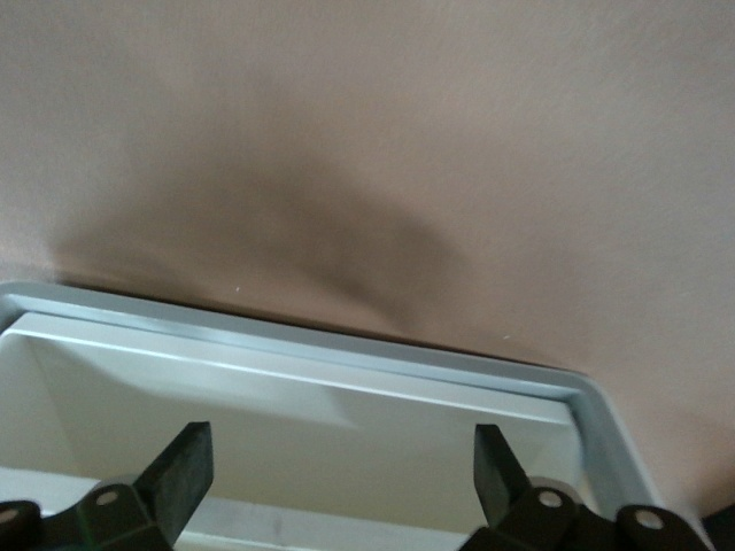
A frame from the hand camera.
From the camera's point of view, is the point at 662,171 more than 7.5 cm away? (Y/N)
Y.
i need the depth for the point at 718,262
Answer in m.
0.172 m.
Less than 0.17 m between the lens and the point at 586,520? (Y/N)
Y.
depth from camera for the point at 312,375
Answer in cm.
19.3 cm.
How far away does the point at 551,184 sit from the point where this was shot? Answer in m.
0.161 m.
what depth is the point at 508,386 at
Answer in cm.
20.4 cm.
